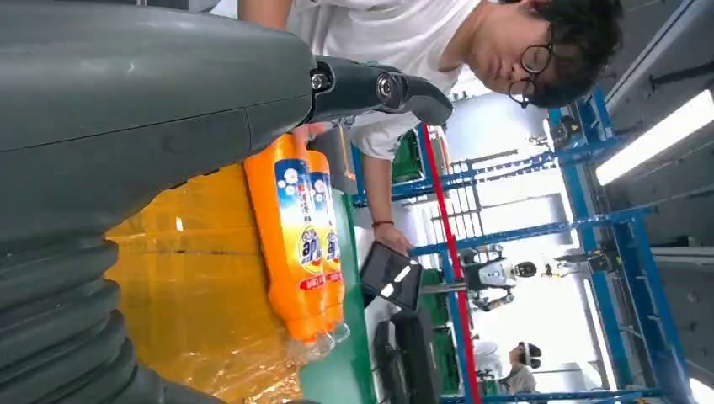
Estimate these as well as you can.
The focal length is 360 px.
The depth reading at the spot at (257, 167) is four hundred thirty-five millimetres.
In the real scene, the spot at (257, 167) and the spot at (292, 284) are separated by one hundred forty-six millimetres, point to point.
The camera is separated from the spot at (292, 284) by four hundred twenty-three millimetres.
